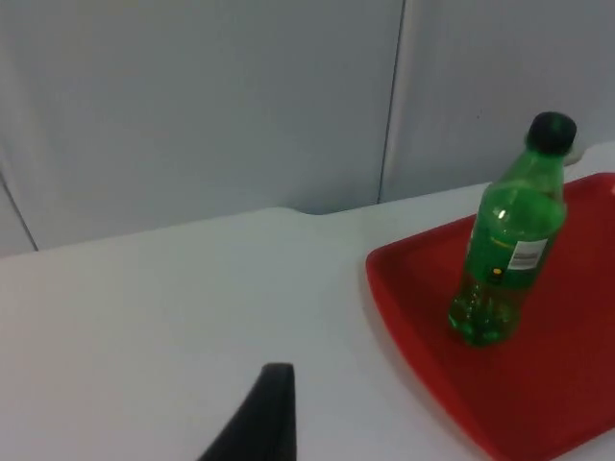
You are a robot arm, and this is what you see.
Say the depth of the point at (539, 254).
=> about 0.46 m
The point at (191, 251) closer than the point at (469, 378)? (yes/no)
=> no
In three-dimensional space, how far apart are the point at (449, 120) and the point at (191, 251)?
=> about 0.32 m
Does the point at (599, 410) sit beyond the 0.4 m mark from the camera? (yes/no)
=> yes
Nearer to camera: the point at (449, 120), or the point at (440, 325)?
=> the point at (440, 325)
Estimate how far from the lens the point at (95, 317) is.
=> about 0.58 m
